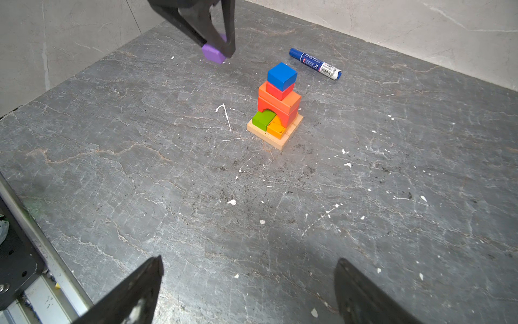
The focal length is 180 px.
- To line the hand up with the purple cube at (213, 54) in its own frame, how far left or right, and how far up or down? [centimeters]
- left 4.0 cm, up 9.7 cm
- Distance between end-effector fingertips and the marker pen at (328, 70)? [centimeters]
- 41.4 cm
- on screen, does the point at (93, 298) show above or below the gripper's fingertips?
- below
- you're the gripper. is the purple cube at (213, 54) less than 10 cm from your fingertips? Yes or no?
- no
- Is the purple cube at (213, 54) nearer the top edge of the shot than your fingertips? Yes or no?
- yes
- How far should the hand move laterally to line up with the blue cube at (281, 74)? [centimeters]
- right 5.0 cm
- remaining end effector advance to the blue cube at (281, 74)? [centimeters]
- 21.1 cm
